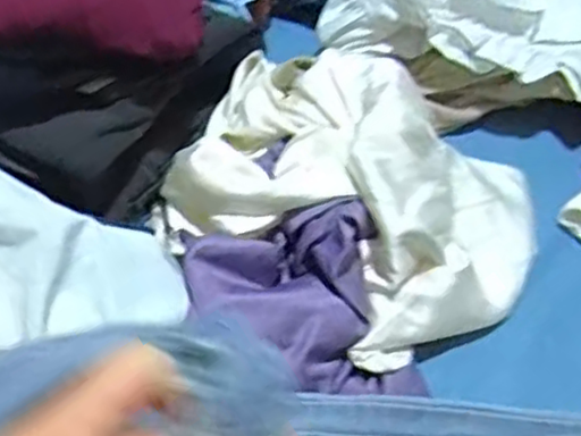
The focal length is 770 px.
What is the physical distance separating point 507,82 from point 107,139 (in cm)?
38.6

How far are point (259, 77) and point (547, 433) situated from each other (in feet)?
1.279

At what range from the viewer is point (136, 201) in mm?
665

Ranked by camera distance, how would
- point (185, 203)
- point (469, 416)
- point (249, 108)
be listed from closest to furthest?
point (469, 416) < point (185, 203) < point (249, 108)

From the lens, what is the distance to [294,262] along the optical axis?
23.89 inches

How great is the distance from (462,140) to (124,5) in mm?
362

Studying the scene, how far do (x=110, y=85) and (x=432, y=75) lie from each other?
0.313m

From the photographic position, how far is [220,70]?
2.297ft

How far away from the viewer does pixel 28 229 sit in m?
0.504

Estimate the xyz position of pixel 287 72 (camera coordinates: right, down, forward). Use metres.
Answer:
(-0.003, -0.133, 0.707)

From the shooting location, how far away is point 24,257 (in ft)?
1.638

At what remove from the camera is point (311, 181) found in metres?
0.609

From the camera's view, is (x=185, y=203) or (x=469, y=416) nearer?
(x=469, y=416)

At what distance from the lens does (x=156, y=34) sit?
1.969ft

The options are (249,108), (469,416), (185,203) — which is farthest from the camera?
(249,108)

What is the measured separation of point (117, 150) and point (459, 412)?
0.339 meters

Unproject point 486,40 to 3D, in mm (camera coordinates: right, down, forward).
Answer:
(187, -169, 743)

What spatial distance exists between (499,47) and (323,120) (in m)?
0.195

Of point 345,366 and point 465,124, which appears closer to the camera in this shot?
point 345,366

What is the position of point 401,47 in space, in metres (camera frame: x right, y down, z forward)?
(0.110, -0.171, 0.776)

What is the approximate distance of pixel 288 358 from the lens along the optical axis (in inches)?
21.68

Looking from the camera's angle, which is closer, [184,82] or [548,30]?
[184,82]

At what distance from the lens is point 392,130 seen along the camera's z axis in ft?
1.991
